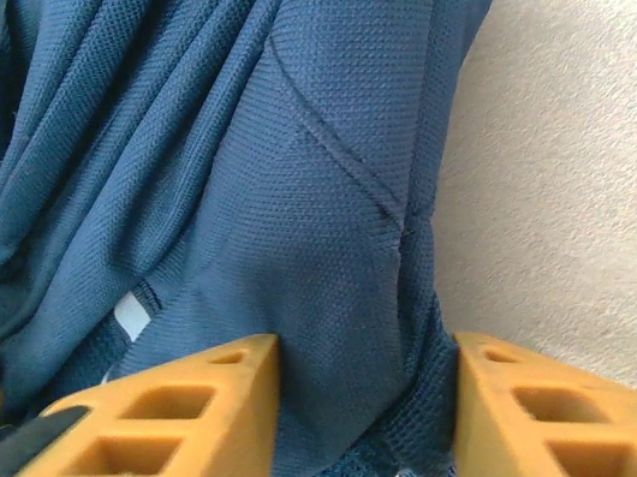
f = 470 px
Q1. fingers to the student bag seen at column 281, row 142 how far
Tell me briefly.
A1. I'd put it at 1.8in.

